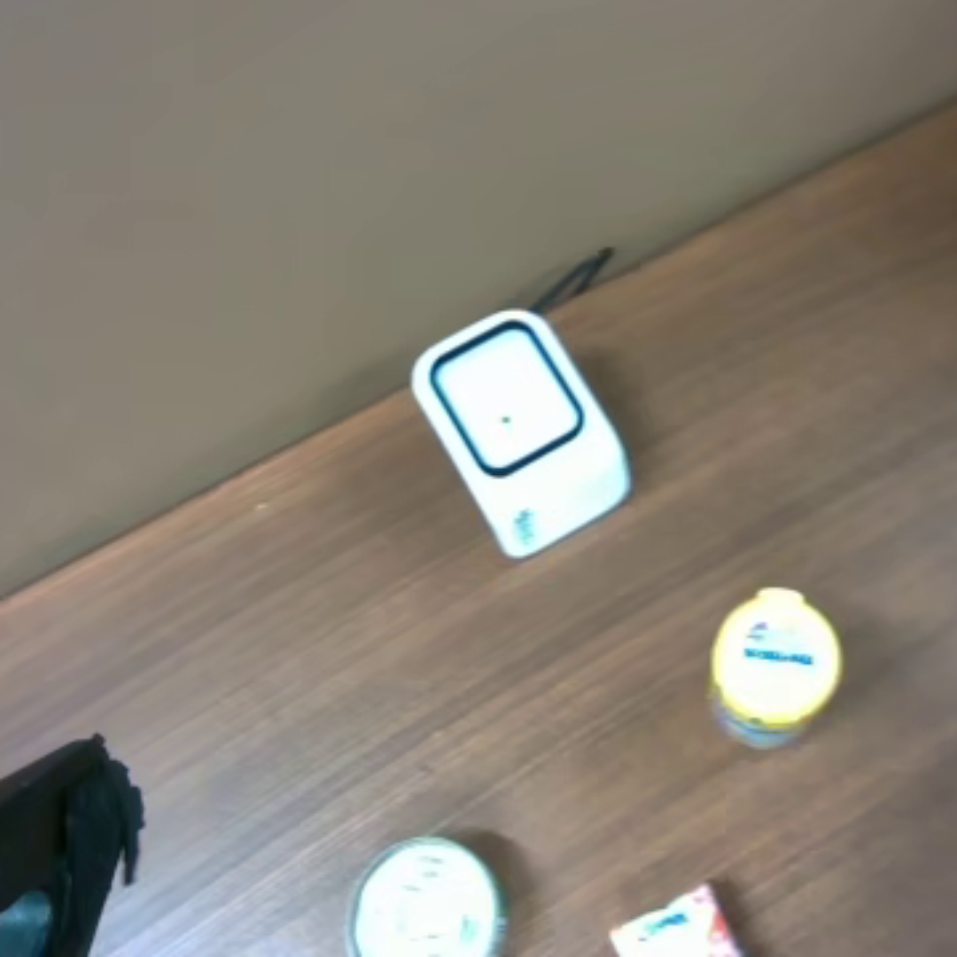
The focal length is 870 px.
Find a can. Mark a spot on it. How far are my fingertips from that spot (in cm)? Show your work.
Where the fingertips would meet: at (547, 785), depth ≈ 9.5 cm
Can: at (777, 663), depth ≈ 39.9 cm
Ahead = object depth − fingertip depth = 39.9 − 9.5 = 30.4 cm
Right of the fingertips ≈ 10.3 cm
Down from the fingertips ≈ 5.1 cm
Total distance = √(ahead² + right² + down²) = √(30.4² + 10.3² + 5.1²) = 32.5 cm
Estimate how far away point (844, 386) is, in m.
0.572
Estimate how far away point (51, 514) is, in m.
0.563
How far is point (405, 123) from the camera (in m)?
0.473
